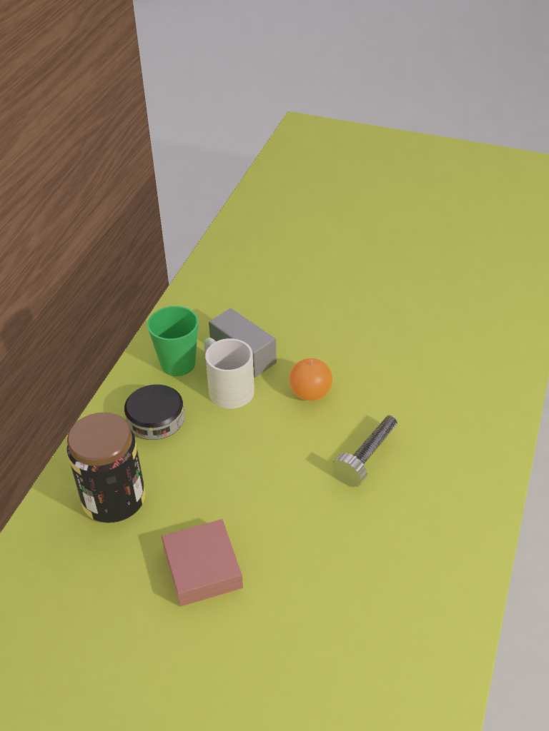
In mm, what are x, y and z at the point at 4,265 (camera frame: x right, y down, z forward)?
(-509, -188, 1668)

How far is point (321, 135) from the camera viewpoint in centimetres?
186.6

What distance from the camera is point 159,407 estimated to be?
127.2 cm

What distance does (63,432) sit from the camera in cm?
205.4

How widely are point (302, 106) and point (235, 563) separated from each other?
2.853 metres

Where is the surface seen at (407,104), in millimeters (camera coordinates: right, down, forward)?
(546, -1070, 3623)

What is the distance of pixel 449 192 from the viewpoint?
1710 mm

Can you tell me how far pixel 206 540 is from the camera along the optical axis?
1.115 metres

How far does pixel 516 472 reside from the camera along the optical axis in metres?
1.224

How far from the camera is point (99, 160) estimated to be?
1924 mm

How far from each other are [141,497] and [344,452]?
27.8 cm

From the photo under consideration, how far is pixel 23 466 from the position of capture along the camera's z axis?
75.35 inches

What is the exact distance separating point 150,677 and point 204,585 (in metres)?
0.121

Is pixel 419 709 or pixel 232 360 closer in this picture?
pixel 419 709

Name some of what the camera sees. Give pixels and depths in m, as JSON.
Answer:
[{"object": "box", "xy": [201, 562], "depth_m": 1.092}, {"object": "cup", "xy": [174, 350], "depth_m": 1.316}]

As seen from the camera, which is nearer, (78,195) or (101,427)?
(101,427)

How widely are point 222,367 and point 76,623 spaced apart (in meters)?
0.443
